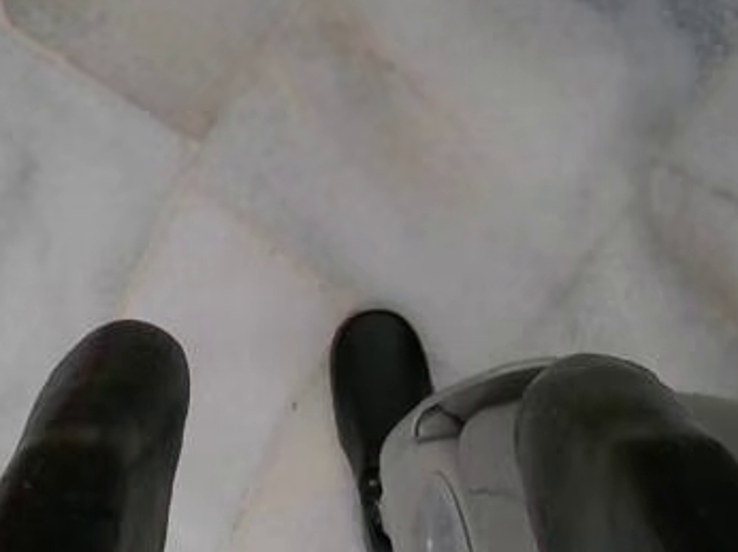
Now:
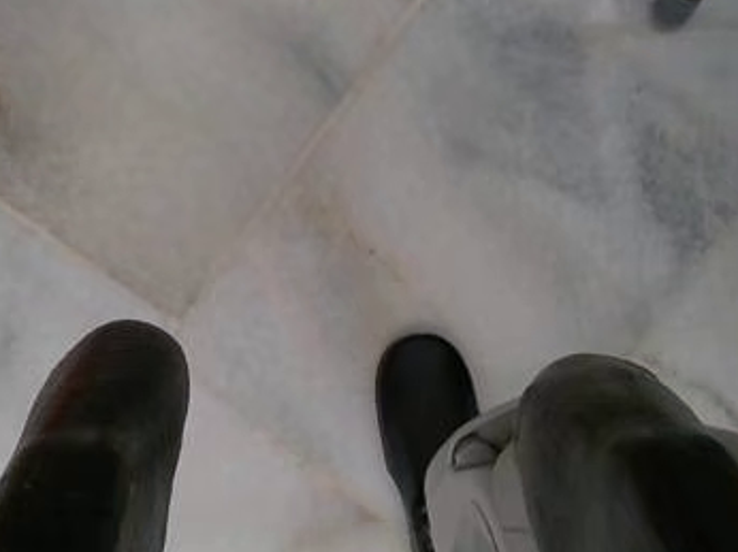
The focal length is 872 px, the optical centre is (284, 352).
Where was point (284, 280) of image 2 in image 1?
[303, 99]
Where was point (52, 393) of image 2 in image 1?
on the gripper
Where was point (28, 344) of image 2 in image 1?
[46, 173]
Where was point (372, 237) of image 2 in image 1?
[390, 53]
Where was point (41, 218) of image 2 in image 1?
[57, 45]
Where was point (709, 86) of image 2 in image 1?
out of view
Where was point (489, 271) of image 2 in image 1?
[509, 84]
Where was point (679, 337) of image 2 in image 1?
[703, 145]
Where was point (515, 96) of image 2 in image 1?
out of view
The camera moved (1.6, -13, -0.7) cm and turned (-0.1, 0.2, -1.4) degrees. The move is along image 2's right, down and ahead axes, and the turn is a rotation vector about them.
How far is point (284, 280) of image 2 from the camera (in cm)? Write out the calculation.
In image 1: (303, 99)
Lens distortion: small
Corrected for the turn = (303, 99) rotated by (0.1, -0.2, 1.4) degrees = (306, 98)
Disparity in y = 98 - 280 = -182 px
Pixels from centre = 98 - 352 = -254 px
Depth = (focal length * move down - pixels from centre * move ahead) / disparity = (872 * (-13) - (-254) * (-0.7)) / (-182) = (-11336 - 177.8) / (-182) = -11513.8 / (-182) = 63.3 cm
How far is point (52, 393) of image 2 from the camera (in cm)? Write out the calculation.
In image 1: it moves with the camera, so can't triangulate
Depth by eye ≈ 8.8 cm
